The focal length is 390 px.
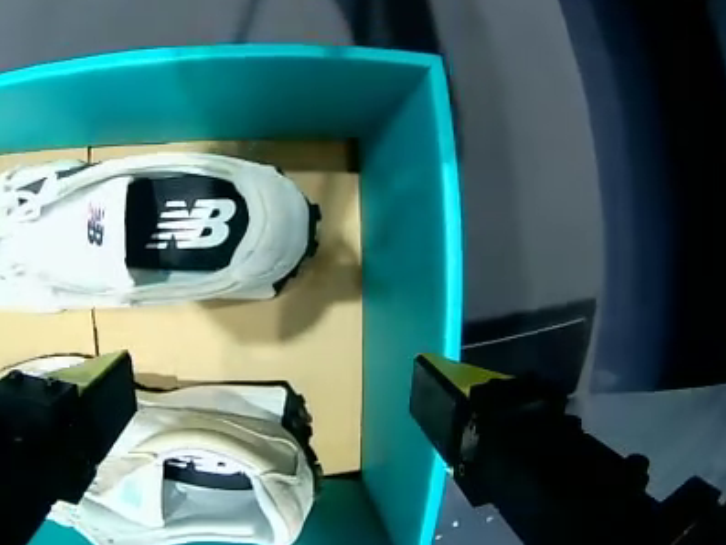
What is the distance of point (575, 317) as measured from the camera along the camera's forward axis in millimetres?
371

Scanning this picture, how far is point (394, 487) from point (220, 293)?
168mm

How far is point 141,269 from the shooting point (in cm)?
21.1

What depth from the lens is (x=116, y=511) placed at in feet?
0.570

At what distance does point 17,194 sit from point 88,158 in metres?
0.083

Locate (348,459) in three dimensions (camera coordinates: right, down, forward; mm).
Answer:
(-6, 161, 306)

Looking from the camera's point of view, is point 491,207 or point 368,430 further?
point 491,207

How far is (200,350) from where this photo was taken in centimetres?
26.8

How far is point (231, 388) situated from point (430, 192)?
0.194 metres

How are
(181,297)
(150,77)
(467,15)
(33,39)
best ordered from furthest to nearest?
(467,15), (33,39), (181,297), (150,77)

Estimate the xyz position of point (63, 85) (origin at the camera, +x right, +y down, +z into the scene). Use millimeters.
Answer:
(-134, -83, 121)

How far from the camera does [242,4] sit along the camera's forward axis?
25.3 centimetres

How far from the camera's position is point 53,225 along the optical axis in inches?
5.98

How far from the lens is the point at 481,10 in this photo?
0.312 m

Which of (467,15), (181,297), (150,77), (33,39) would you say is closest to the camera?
(150,77)

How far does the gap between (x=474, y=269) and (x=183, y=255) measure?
23.4 cm

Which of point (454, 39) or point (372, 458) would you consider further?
point (454, 39)

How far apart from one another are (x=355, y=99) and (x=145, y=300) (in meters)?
0.151

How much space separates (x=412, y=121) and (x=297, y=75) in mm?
62

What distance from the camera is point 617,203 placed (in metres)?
0.381

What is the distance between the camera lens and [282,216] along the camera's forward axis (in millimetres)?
161

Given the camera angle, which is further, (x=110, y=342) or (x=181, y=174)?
(x=110, y=342)

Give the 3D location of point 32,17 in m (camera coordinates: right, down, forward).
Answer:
(-0.295, -0.229, 0.196)
